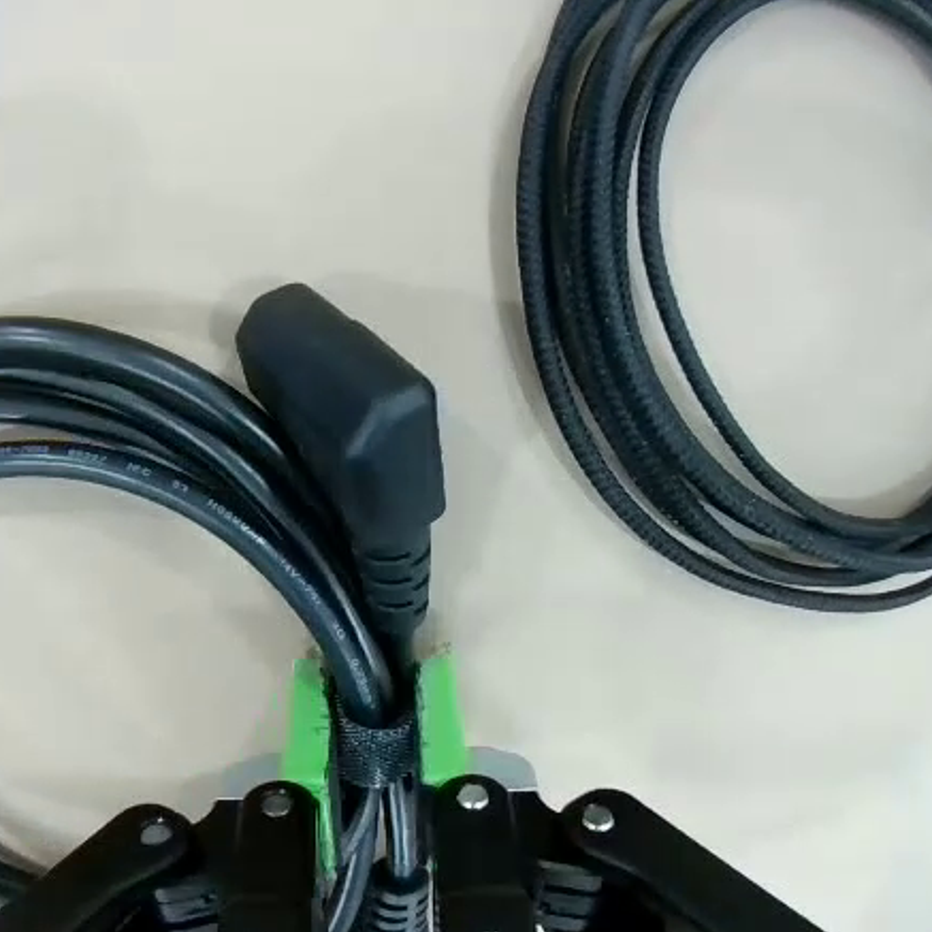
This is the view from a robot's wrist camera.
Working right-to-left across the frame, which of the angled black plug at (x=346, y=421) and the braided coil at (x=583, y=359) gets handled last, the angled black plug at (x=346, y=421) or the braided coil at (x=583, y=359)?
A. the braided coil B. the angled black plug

B

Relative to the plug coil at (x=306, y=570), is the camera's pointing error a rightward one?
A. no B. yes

B

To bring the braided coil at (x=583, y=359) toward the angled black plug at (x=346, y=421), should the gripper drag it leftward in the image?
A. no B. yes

B

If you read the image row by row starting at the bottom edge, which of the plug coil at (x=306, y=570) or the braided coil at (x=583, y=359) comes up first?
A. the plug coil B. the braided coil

A

